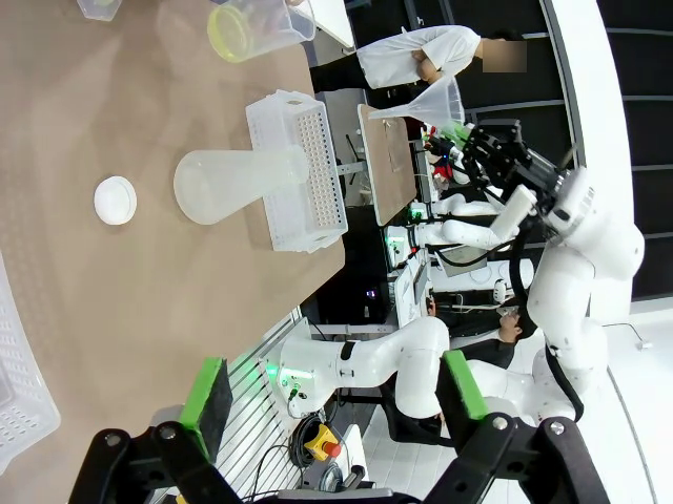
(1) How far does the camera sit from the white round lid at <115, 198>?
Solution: 0.365 meters
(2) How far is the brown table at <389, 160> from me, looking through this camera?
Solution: 2.078 meters
